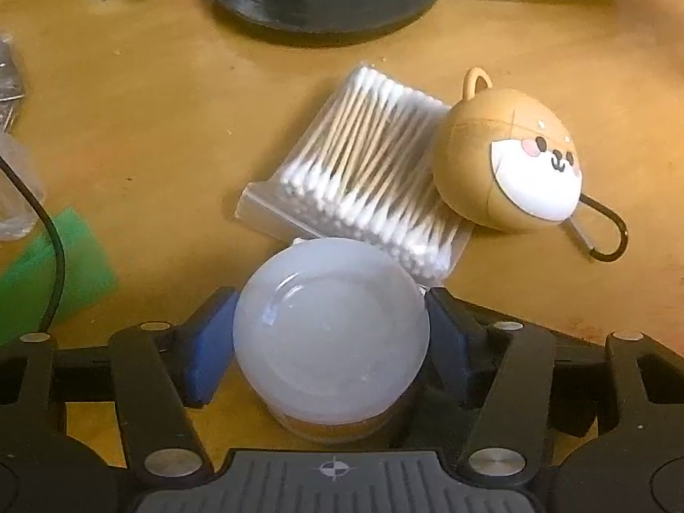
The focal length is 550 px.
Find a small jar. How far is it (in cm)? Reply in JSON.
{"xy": [331, 339], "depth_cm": 13.7}
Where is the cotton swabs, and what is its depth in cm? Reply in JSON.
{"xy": [375, 163], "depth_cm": 22.0}
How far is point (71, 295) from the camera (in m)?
0.214
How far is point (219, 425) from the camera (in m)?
0.184
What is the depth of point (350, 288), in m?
0.145
